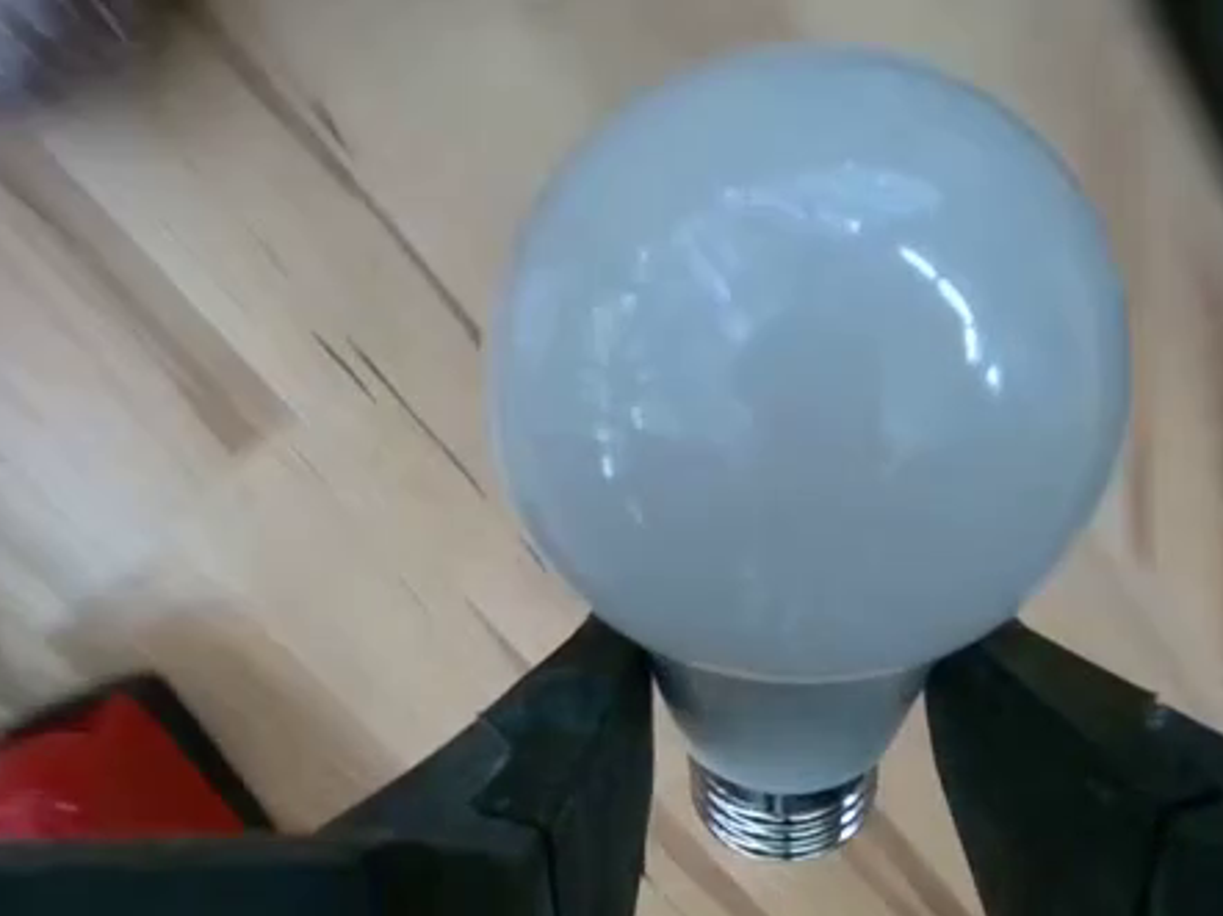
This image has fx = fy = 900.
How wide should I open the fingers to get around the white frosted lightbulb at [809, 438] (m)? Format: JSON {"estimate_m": 0.052}
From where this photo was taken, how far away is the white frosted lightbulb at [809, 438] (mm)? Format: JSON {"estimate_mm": 68}
